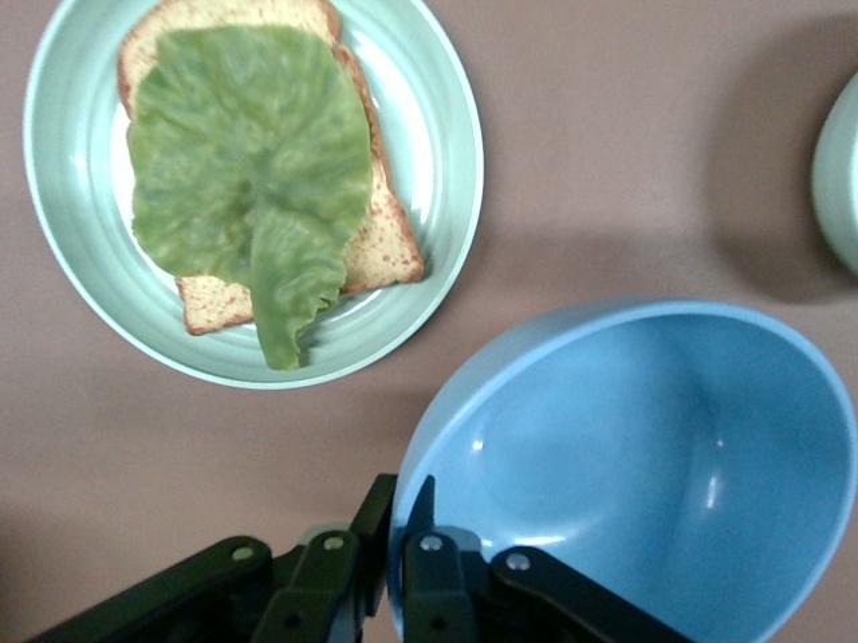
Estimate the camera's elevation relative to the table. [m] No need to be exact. ~0.26 metres.
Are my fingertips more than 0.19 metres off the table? No.
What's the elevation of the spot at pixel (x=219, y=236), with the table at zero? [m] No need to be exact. ~0.03 metres.
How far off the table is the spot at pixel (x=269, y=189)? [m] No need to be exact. ~0.04 metres.
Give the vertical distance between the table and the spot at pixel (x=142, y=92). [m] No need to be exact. ~0.03 metres.
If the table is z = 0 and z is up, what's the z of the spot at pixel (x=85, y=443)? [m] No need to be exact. ~0.00 metres.
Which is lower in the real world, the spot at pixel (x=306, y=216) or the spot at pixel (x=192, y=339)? The spot at pixel (x=192, y=339).
